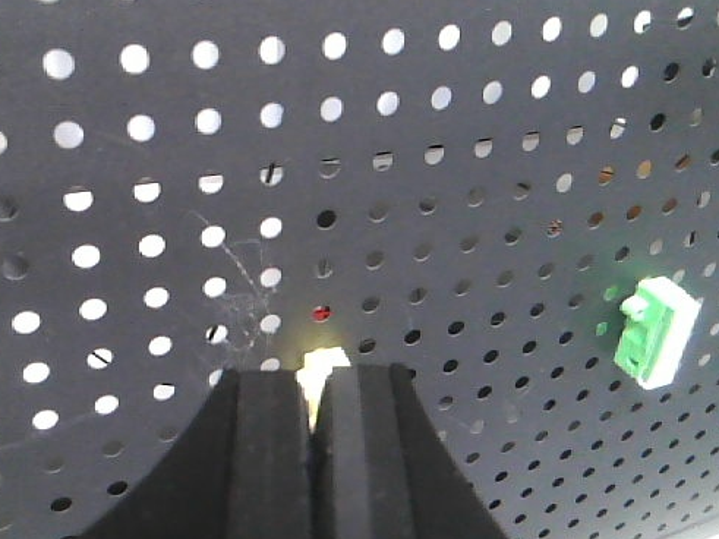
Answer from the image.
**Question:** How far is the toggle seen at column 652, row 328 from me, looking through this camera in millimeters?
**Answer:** 255

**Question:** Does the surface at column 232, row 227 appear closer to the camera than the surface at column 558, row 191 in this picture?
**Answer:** Yes

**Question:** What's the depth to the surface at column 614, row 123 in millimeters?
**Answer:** 219

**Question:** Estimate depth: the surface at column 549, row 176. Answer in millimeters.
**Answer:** 219

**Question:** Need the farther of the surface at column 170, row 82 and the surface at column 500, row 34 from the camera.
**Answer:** surface at column 500, row 34

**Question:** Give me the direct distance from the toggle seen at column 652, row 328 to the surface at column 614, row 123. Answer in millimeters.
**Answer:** 77

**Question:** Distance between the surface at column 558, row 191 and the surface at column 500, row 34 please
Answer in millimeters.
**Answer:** 57

